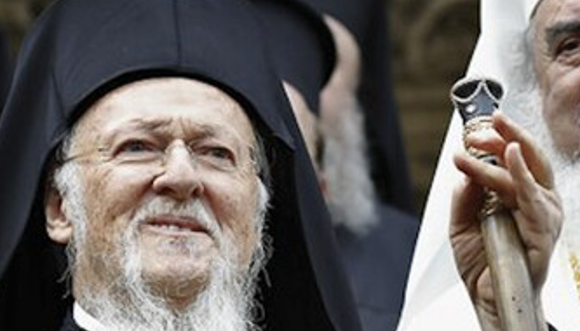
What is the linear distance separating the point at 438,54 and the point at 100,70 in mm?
5566

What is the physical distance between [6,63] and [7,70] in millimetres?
53

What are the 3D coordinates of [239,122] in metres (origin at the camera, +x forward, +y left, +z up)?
(5.63, 0.09, 0.08)

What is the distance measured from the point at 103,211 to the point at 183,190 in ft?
0.56

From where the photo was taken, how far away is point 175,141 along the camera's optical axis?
552 cm

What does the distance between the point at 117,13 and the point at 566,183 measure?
1.00 m

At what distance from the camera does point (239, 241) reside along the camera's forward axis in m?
5.51

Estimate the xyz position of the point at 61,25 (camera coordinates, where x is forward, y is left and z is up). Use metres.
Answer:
(5.87, 0.44, 0.27)

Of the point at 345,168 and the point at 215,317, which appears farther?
the point at 345,168

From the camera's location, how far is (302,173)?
18.8 ft

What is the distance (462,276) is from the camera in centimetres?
498

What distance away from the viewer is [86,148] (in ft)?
18.4

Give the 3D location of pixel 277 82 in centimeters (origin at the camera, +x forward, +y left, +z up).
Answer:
(582, 2, 16)

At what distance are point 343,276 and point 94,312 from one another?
0.50 meters

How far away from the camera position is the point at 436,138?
36.7 ft

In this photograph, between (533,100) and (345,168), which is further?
(345,168)

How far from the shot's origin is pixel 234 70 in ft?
18.7

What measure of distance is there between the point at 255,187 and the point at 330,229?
0.22 m

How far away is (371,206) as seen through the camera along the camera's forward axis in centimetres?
809

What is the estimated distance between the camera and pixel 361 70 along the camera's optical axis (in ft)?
28.6
